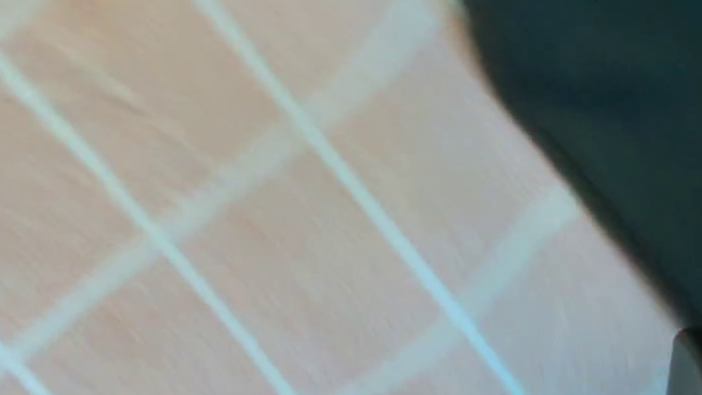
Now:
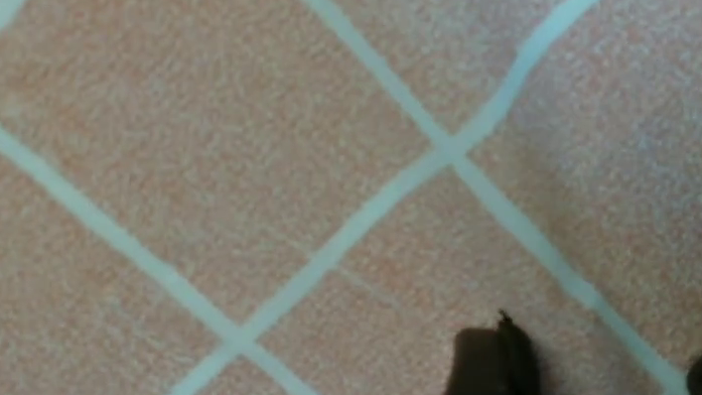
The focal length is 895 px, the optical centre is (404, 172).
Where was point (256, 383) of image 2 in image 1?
out of view
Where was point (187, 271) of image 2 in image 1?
out of view
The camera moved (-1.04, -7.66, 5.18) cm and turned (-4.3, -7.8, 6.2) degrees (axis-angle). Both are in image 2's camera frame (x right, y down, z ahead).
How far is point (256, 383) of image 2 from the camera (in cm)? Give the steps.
Same point in image 1: out of view, so can't triangulate
Depth by eye ≈ 11.6 cm
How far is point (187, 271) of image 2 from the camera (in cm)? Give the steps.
Same point in image 1: out of view, so can't triangulate
Depth by eye ≈ 11.1 cm
